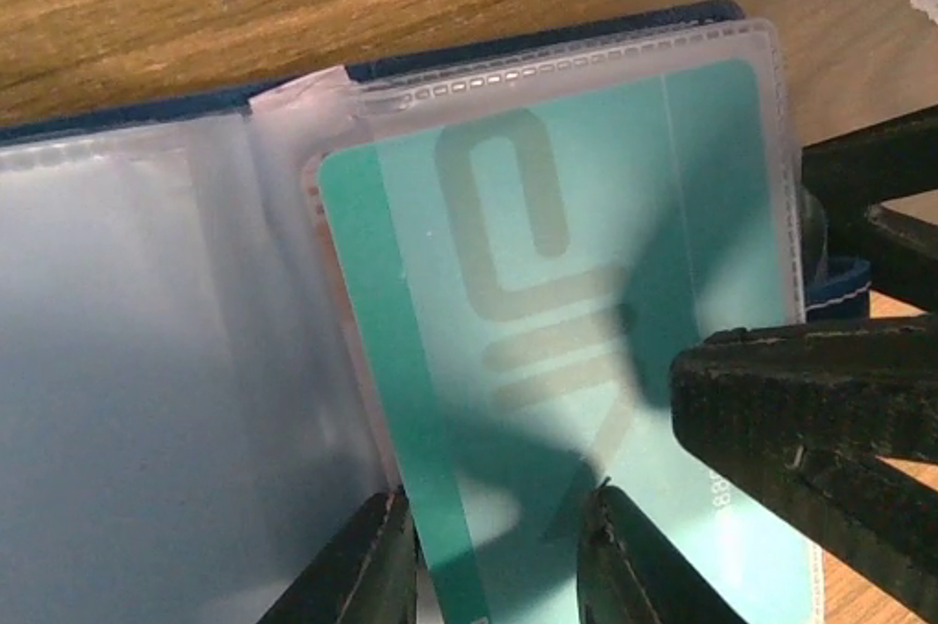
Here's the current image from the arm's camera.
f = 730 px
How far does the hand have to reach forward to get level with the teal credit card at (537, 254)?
0.8cm
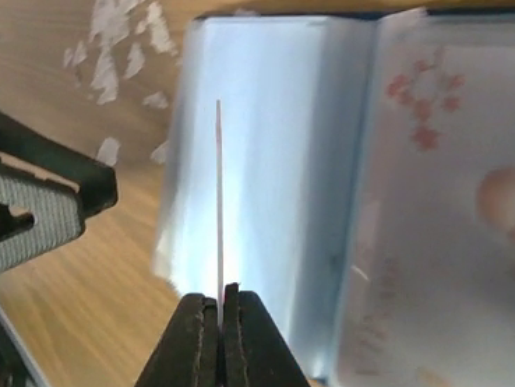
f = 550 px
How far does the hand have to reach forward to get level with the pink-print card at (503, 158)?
2.2cm
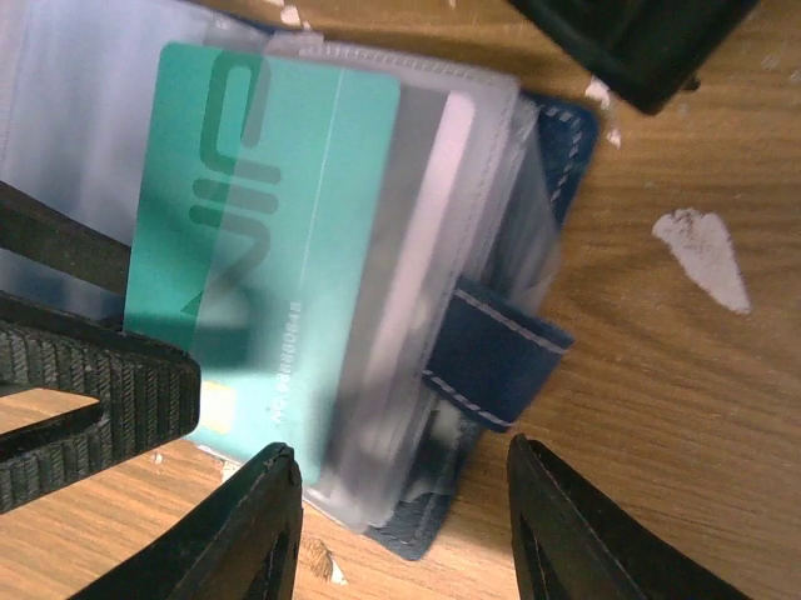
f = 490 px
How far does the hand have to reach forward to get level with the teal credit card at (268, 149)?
3.1cm
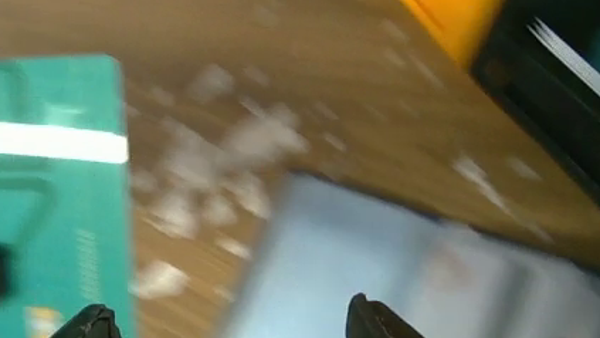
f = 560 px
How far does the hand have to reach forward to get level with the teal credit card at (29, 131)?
6.0cm
